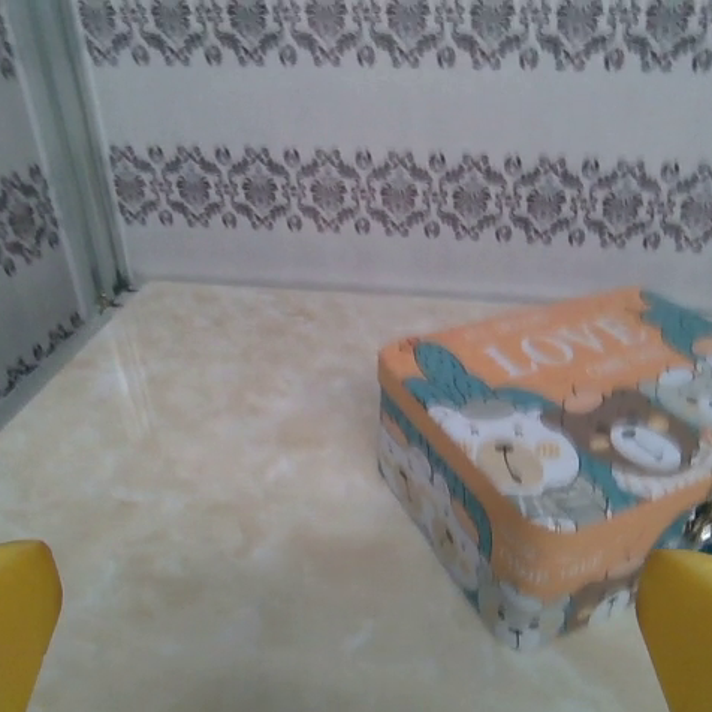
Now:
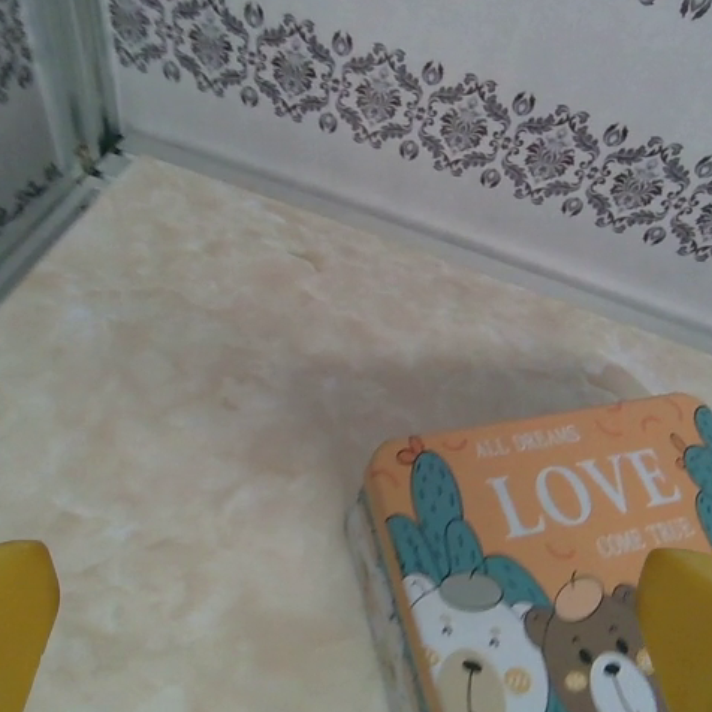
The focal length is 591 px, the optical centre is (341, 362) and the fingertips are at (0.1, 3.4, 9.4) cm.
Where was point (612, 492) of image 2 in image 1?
[588, 342]
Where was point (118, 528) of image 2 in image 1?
[173, 504]
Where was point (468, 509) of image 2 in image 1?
[469, 367]
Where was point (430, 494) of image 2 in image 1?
[433, 364]
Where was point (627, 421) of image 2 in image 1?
[585, 306]
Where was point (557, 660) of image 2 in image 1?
[578, 435]
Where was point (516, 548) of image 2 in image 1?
[518, 382]
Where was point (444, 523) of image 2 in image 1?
[451, 378]
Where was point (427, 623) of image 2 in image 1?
[455, 431]
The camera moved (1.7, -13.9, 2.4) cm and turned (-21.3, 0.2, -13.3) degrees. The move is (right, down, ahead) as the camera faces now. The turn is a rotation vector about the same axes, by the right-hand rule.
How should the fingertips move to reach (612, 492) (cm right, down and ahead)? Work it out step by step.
Same point in image 1: (588, 342)
Lens distortion: small
With the camera's turn undone = (588, 342) rotated by (21.3, -0.2, 13.3) degrees = (626, 175)
Disparity in y = 175 − 492 = -317 px
Pixels from centre = 175 − 362 = -187 px
Depth = (focal length × move down − pixels from centre × move ahead) ÷ disparity = (591 × (-13.9) − (-187) × 2.4) ÷ (-317) = (-8214.9 − (-448.8)) ÷ (-317) = -7766.1 ÷ (-317) = 24.5 cm
Right of the camera = (x − centre x) × depth ÷ focal length = (612 − 341) × 24.5 ÷ 591 = 11.2 cm
Down from the camera = (y − centre y) × depth ÷ focal length = (492 − 362) × 24.5 ÷ 591 = 5.4 cm
Offset = (right, down, depth) − fingertips = (11.2, 5.4, 24.5) − (0.1, 3.4, 9.4) = (11.1, 2.0, 15.1) cm
Would closing now pinch that exact spot? no
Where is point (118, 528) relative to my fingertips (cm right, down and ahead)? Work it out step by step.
Same point in image 1: (173, 504)
Lens distortion: small
With the camera's turn undone = (173, 504) rotated by (21.3, -0.2, 13.3) degrees = (169, 241)
Disparity in y = 241 − 528 = -287 px
Pixels from centre = 241 − 362 = -121 px
Depth = (focal length × move down − pixels from centre × move ahead) ÷ disparity = (591 × (-13.9) − (-121) × 2.4) ÷ (-287) = (-8214.9 − (-290.4)) ÷ (-287) = -7924.5 ÷ (-287) = 27.6 cm
Right of the camera = (x − centre x) × depth ÷ focal length = (118 − 341) × 27.6 ÷ 591 = -10.4 cm
Down from the camera = (y − centre y) × depth ÷ focal length = (528 − 362) × 27.6 ÷ 591 = 7.8 cm
Offset = (right, down, depth) − fingertips = (-10.4, 7.8, 27.6) − (0.1, 3.4, 9.4) = (-10.5, 4.4, 18.2) cm
Would closing now pinch that exact spot? no
